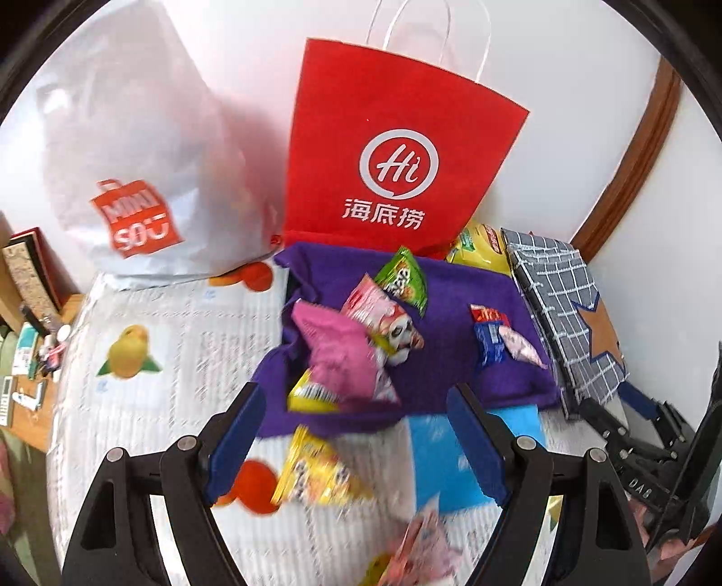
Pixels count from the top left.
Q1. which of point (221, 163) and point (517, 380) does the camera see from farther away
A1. Point (517, 380)

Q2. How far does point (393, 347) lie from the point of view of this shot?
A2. Roughly 0.264 m

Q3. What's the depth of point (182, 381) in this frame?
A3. Roughly 0.227 m

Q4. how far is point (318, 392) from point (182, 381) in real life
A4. Roughly 0.138 m

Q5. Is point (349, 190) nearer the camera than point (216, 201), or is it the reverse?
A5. Point (216, 201)

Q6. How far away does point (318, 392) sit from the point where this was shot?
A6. Roughly 0.222 m

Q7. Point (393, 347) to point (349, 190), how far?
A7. Roughly 0.170 m

